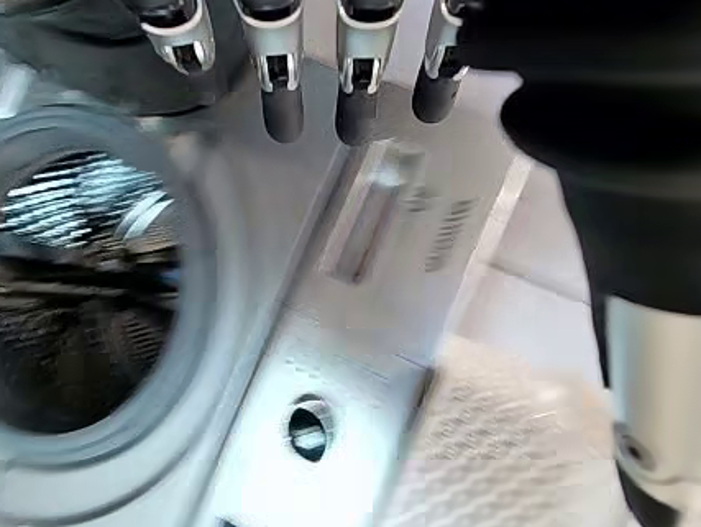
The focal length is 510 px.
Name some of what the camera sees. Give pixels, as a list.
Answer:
- white perforated laundry basket (483, 485)

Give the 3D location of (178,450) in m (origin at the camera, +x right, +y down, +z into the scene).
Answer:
(-0.147, 0.160, 0.435)

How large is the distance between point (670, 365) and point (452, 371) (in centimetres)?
32.8

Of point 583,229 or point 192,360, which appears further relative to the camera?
point 192,360

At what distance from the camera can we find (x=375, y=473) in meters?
0.411

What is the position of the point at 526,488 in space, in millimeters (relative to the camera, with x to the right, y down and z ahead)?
(129, 166, 388)

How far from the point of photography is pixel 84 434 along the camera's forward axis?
1.485ft

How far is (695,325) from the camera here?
70 mm

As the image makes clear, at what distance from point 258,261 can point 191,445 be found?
0.546 ft

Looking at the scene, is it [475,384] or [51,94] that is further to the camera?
[51,94]

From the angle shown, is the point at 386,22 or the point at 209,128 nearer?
the point at 386,22

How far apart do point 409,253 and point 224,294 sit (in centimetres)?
16.1

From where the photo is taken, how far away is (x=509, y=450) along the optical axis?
1.276 ft

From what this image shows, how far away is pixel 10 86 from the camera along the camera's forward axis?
0.485m

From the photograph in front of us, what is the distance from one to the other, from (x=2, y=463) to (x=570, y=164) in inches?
22.13

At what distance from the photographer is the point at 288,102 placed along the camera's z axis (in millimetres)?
162

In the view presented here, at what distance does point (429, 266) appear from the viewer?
41.8 centimetres

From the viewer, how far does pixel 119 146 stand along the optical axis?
46.5cm
